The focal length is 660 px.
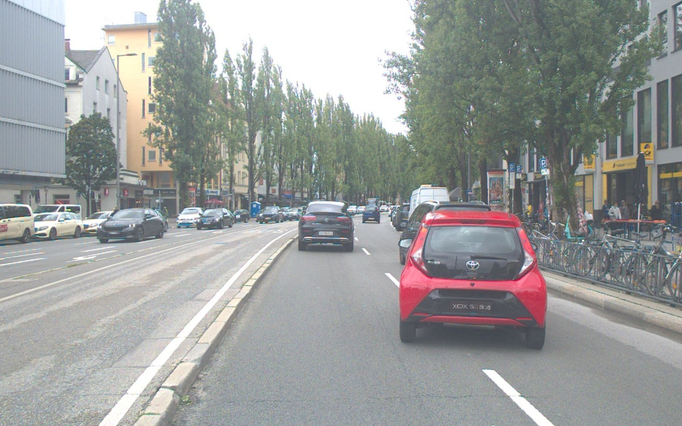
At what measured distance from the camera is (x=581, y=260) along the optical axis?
511 inches

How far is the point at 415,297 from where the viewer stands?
7.06 meters

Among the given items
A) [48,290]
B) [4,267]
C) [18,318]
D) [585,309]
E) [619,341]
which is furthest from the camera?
[4,267]

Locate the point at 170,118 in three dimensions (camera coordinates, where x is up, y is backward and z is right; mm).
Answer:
(9994, -72893, -18902)

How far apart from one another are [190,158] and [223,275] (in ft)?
197

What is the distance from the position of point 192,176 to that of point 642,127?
50180mm

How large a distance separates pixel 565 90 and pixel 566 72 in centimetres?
77

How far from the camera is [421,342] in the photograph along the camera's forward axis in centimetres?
723

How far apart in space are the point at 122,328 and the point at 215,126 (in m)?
72.0

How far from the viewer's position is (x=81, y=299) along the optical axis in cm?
992

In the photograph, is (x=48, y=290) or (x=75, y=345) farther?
(x=48, y=290)

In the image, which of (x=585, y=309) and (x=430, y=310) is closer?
(x=430, y=310)

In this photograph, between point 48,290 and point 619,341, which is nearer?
point 619,341

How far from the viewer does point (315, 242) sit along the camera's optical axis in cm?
2119

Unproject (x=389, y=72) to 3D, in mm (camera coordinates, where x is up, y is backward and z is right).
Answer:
(6255, -30457, 2275)

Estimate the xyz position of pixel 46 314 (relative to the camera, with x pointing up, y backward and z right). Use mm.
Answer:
(-1260, -8599, -3848)

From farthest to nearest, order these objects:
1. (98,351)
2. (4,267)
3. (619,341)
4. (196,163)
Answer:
(196,163)
(4,267)
(619,341)
(98,351)

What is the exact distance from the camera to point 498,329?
721cm

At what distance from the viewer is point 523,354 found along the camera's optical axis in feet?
22.7

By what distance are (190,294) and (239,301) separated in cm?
121

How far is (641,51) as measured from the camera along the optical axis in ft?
85.7

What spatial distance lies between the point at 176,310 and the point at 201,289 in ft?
7.50

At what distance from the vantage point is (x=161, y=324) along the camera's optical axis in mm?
7931
